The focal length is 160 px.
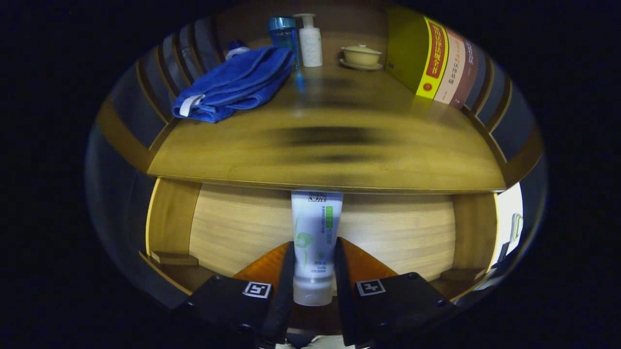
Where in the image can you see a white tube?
(315, 227)

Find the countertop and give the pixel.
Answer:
(330, 140)

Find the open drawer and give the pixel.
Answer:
[233,227]

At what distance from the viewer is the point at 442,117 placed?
0.167 metres

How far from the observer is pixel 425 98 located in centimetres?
20.0

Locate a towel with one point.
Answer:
[237, 82]
